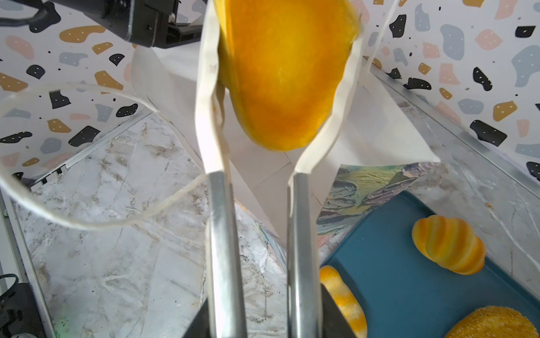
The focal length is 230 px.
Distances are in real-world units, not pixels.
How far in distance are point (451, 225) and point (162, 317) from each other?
0.434m

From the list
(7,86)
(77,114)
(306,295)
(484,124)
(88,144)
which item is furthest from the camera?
(88,144)

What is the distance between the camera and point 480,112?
42.4cm

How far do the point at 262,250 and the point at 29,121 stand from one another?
0.477 m

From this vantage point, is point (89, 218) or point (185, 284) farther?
point (89, 218)

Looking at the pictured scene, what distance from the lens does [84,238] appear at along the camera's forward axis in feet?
1.292

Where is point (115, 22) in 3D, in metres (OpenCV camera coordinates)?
(-0.089, -0.079, 0.131)

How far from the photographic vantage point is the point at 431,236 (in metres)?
0.333

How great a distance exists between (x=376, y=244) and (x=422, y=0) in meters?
0.392

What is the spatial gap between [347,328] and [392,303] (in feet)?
1.095

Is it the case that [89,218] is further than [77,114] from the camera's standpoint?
No

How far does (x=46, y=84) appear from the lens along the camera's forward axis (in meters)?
0.398

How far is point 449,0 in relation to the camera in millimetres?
363

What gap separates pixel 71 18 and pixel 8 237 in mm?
364

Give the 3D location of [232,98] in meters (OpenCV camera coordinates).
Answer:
(-0.016, -0.028, 0.099)

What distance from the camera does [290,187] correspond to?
79 millimetres

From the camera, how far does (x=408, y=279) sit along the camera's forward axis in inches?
13.60

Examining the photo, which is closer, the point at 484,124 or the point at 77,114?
the point at 484,124

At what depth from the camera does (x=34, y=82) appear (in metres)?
0.387

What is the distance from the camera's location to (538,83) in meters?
0.343

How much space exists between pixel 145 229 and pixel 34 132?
28.8 cm

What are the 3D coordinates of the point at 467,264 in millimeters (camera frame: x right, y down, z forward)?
(267, 121, 316)

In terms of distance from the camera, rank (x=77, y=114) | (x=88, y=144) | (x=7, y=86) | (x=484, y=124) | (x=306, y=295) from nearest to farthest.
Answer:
(x=306, y=295), (x=7, y=86), (x=484, y=124), (x=77, y=114), (x=88, y=144)
